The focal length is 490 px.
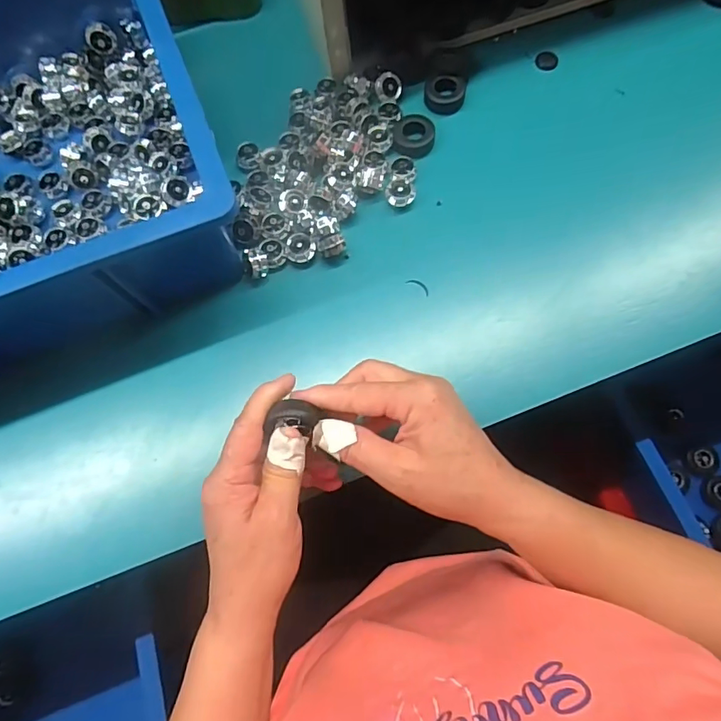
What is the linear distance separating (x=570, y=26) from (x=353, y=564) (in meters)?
0.620

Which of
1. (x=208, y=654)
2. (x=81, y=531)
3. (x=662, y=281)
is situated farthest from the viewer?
(x=662, y=281)

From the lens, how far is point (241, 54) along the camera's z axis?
52.9cm

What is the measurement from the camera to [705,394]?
2.121 ft

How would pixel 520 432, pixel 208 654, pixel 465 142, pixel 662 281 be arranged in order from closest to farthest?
pixel 208 654
pixel 662 281
pixel 465 142
pixel 520 432

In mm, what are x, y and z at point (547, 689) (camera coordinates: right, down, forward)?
(80, 141, 209)

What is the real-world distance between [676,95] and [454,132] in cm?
22.3

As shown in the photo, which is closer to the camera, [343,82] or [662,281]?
[662,281]

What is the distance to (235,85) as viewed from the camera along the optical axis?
0.526 m

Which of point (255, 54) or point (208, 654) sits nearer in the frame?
point (208, 654)

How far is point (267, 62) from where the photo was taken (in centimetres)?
53.6

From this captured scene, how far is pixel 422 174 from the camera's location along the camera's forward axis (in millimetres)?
451

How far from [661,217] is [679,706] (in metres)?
0.390

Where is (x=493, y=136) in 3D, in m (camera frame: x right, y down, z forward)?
(0.129, -0.216, 0.470)

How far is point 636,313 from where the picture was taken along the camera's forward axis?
1.314ft

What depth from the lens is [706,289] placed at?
0.407 metres

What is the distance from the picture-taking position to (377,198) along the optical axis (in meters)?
0.439

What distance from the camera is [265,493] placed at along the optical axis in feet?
0.942

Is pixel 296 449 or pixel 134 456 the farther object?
pixel 134 456

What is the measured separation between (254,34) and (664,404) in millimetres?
654

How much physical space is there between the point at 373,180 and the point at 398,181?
2.2cm

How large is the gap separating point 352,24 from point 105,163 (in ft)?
0.872

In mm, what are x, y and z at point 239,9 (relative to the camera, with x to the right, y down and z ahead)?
(-130, -378, 525)
